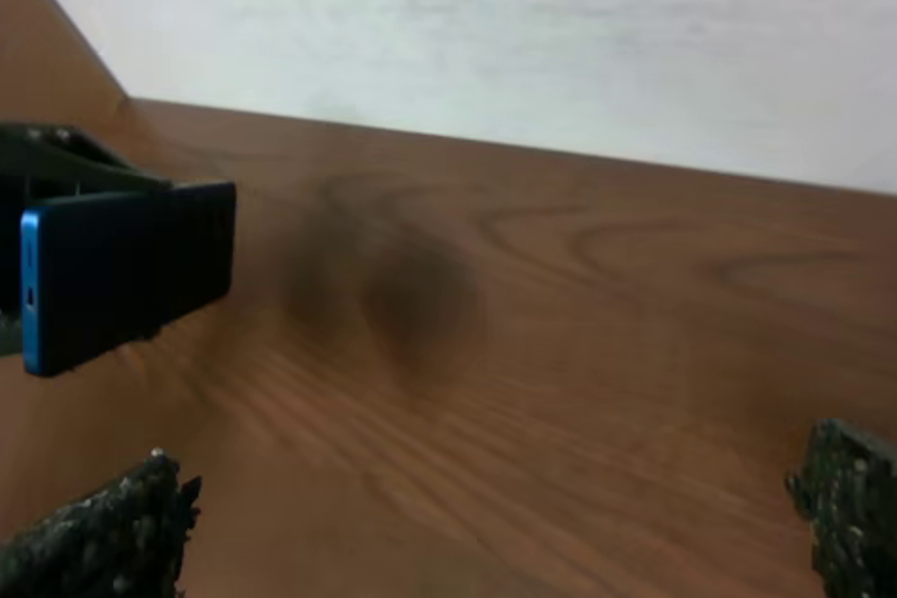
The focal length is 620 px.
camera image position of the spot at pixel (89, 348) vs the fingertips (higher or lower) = higher
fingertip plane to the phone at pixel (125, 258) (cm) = 19.2
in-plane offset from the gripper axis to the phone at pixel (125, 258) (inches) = 6.5 left / 1.7 down
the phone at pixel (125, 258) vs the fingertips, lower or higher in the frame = higher
